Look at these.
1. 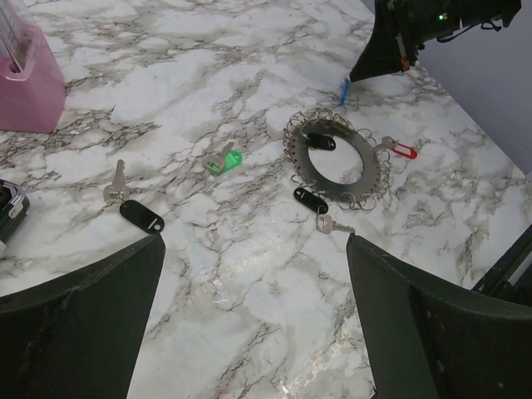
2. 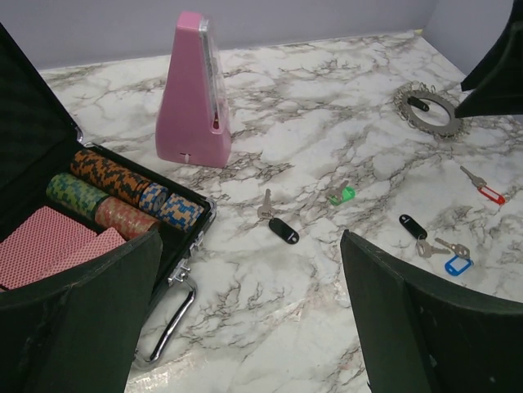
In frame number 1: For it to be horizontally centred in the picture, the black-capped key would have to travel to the right.
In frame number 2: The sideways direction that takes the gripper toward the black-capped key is right.
